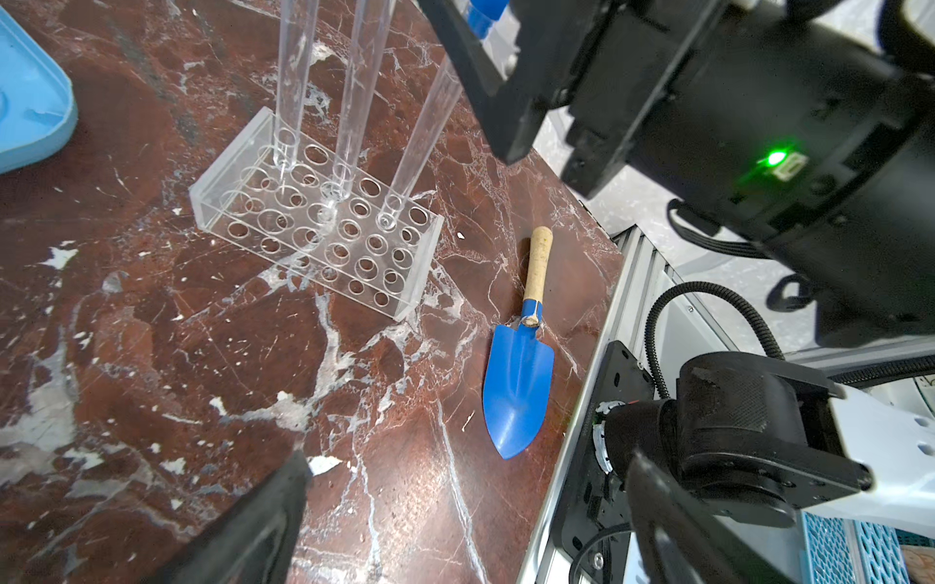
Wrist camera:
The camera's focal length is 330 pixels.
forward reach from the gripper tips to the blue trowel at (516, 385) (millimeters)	146
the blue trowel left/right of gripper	right
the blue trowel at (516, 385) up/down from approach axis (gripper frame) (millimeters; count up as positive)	-97
